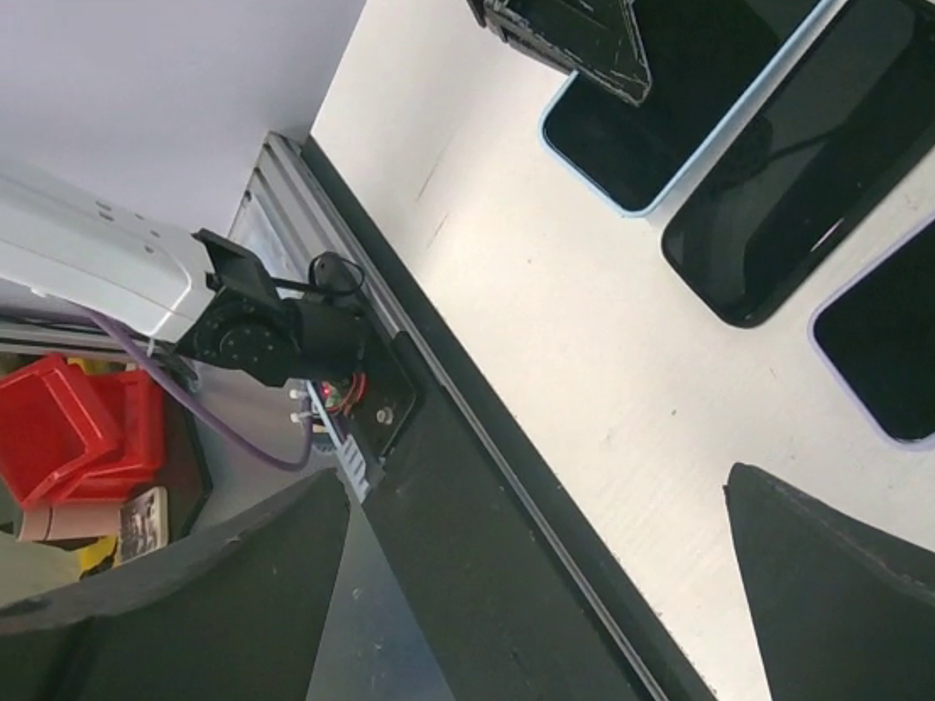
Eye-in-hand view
For alignment with the light blue case @ <817, 14>, would you move the gripper left or right? Right
How far to the left or right of where the gripper is pointing is the phone @ <896, 68>? Round it. Right by 15cm
What forward advance puts the fingertips level with the light blue case @ <817, 14>? Round it. 25cm
What advance is still needed to bring the fingertips level with the phone @ <896, 68>? Round it. 20cm
